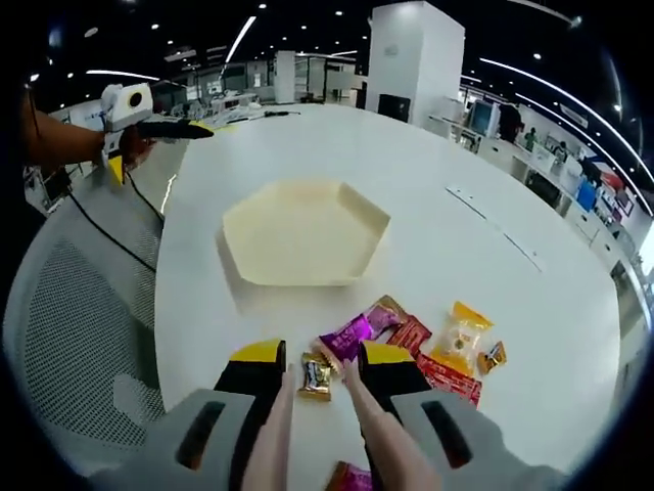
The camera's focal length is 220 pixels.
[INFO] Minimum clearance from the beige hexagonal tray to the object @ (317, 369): 6.7 centimeters
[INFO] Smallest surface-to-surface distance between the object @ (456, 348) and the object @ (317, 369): 9.1 centimeters
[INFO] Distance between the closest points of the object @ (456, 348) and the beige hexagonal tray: 10.3 centimeters
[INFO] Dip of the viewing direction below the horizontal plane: 43 degrees
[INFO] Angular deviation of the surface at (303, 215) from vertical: 89 degrees
